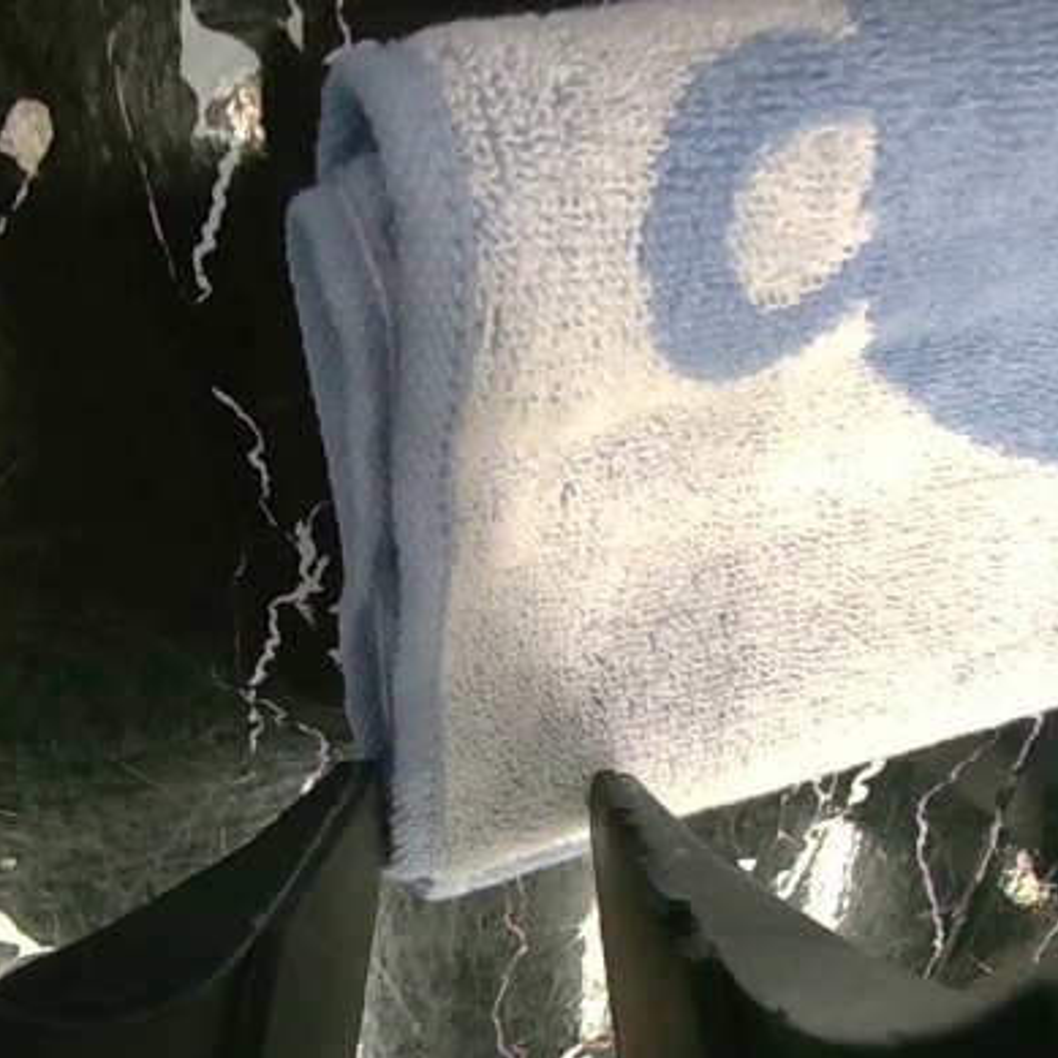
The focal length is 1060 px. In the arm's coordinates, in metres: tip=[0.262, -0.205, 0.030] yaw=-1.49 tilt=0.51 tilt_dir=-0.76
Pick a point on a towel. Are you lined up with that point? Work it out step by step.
Towel: at (825, 387)
Spot straight below the gripper: (485, 800)
Offset right in the picture ≈ 0.045 m
Offset up in the picture ≈ 0.055 m
Picture right, in the arm's axes = (cos(yaw), sin(yaw)) = (cos(-1.49), sin(-1.49)) = (0.081, -0.997)
Picture up, in the arm's axes = (-sin(yaw), cos(yaw)) = (0.997, 0.081)
Move = offset right × picture right + offset up × picture up = 0.045 × (0.081, -0.997) + 0.055 × (0.997, 0.081) = (0.058, -0.040) m
Target = tip + move = (0.262, -0.205) + (0.058, -0.040) = (0.320, -0.245) m
Length of the move = √(0.058² + (-0.040)²) = 0.070 m
Lined up (within 0.02 m)? 0.070 ≥ 0.02, so no
